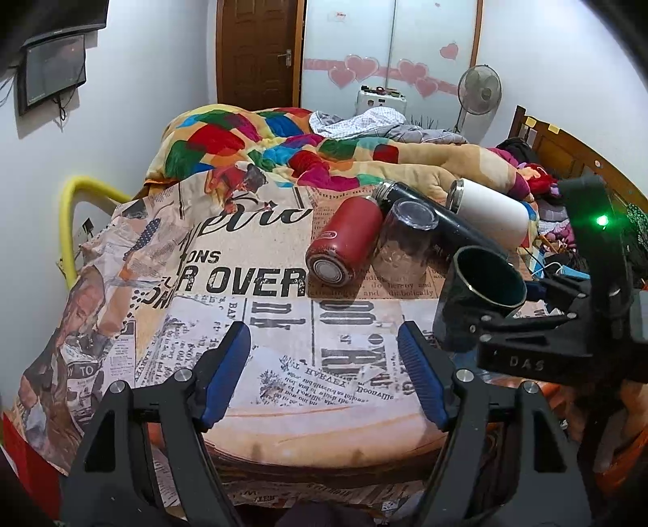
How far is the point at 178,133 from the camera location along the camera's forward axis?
62.7 centimetres

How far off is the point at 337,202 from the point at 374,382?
41.4 cm

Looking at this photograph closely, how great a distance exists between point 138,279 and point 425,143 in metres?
0.858

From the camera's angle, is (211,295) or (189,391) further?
(211,295)

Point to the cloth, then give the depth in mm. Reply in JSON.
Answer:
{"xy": [242, 284], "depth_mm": 280}

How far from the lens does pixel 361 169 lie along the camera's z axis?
2.230ft

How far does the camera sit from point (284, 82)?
2.099m

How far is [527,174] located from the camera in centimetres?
79.1

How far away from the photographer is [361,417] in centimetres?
18.5

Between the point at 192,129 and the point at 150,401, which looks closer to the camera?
the point at 150,401

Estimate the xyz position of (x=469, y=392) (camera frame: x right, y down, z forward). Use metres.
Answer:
(0.046, 0.041, 0.061)

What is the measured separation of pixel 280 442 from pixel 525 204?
35.03 inches

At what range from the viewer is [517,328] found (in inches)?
4.20

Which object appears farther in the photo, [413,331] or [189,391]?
[413,331]

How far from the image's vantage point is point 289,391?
0.654 ft

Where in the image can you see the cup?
(482, 292)

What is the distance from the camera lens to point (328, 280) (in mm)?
268

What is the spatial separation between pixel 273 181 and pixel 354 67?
1.774 meters

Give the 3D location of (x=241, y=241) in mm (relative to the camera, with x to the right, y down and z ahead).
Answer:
(-115, -28, 331)
